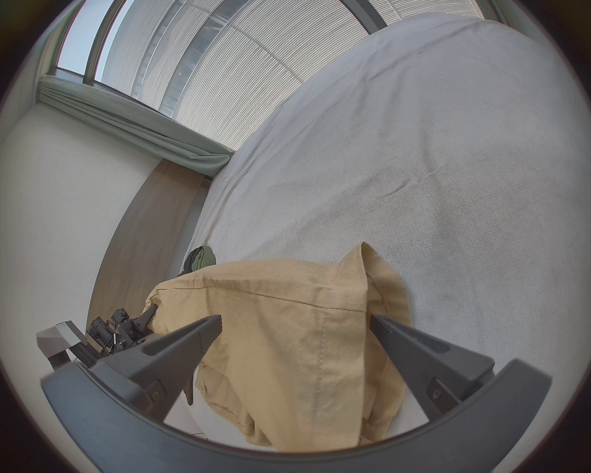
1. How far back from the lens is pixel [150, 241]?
Roughly 0.764 m.
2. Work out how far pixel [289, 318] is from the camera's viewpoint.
I'd say 0.091 m.
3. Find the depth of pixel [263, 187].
0.369 m, roughly.
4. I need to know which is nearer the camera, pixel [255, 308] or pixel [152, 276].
Pixel [255, 308] is nearer.
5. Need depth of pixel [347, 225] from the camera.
0.164 m from the camera.
